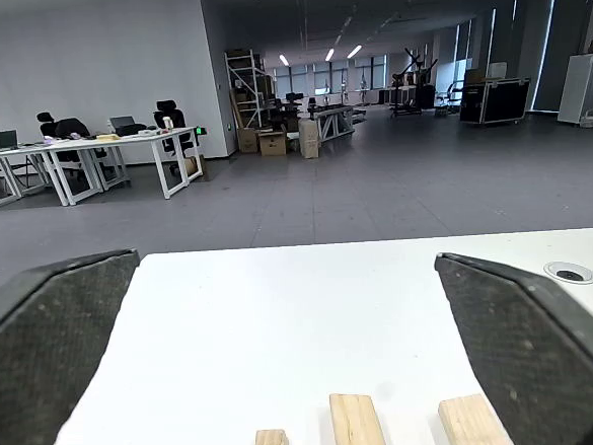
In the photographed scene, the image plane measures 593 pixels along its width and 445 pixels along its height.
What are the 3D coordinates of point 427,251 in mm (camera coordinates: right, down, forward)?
(222, 51, 519)

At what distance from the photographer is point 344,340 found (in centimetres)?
35.5

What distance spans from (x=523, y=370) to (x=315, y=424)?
0.829ft

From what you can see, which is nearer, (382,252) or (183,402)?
(183,402)

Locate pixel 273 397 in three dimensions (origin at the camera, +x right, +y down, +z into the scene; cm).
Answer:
(-2.3, 17.4, 29.1)

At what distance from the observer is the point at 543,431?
2.04 inches

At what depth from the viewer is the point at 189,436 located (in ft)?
0.86

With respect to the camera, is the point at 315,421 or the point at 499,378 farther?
the point at 315,421

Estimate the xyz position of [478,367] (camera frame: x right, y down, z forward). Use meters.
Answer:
(0.045, 0.036, 0.074)

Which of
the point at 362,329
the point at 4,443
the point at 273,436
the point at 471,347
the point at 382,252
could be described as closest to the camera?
the point at 4,443

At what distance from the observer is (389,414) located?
0.26m

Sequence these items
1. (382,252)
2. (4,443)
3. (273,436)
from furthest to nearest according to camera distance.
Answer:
(382,252) > (273,436) > (4,443)

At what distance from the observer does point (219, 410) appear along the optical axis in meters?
0.29

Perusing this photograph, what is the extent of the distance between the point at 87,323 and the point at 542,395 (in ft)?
0.32

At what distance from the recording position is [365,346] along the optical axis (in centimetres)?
34.2

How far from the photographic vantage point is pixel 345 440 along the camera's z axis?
0.23 metres

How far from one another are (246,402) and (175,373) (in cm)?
9.8

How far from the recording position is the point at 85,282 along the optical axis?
0.246ft

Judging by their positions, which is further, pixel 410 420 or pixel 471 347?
pixel 410 420

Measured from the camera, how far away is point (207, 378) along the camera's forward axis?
32.3 cm

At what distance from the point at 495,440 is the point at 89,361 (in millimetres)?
275

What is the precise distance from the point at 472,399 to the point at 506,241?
0.37 m
